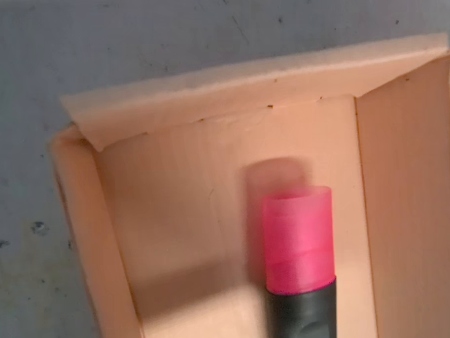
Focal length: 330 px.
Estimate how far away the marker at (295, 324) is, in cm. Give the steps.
Actual span ≈ 2.3 cm
Edge pixels: (272, 326), (335, 323)
Span in pixels = √((335 - 272)² + (326 - 323)²) = 63 px
Distance = focal length · actual span / span in pixels = 330 · 2.3 / 63 = 12.0 cm
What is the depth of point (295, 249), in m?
0.113
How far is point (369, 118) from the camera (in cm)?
13.0
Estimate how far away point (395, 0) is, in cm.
13.3
